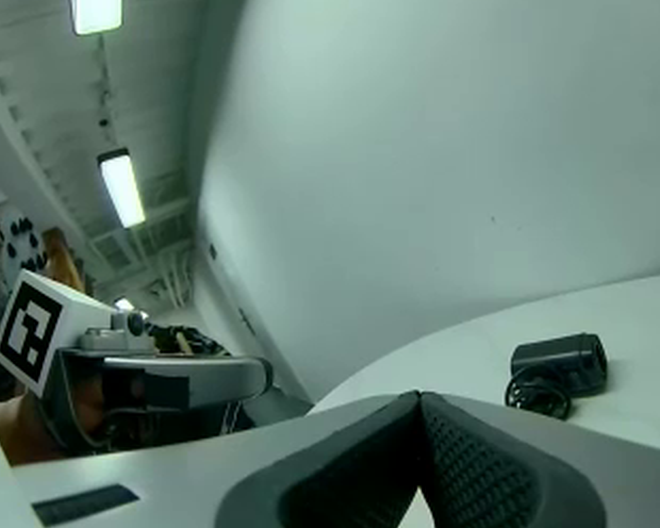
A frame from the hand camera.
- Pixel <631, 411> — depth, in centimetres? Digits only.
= 24.0
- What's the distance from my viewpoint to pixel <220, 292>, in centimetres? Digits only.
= 451.9
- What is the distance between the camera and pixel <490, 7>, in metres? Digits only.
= 0.446
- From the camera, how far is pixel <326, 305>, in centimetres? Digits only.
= 165.8
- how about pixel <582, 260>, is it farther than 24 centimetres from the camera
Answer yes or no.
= yes
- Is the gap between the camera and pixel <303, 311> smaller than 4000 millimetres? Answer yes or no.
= yes
